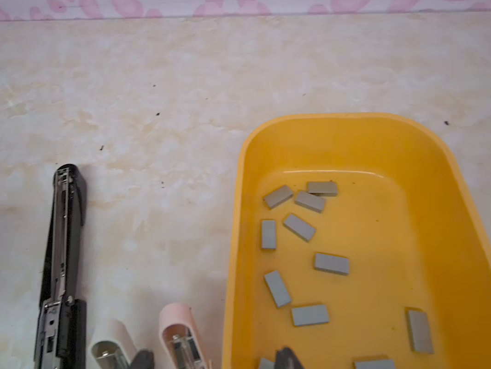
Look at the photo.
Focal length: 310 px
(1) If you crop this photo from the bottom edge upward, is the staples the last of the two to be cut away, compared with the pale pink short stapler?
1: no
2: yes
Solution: 2: yes
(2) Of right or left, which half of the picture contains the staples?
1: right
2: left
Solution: 1: right
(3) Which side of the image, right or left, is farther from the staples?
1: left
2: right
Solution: 1: left
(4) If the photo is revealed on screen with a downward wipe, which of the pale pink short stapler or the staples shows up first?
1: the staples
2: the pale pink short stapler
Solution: 1: the staples
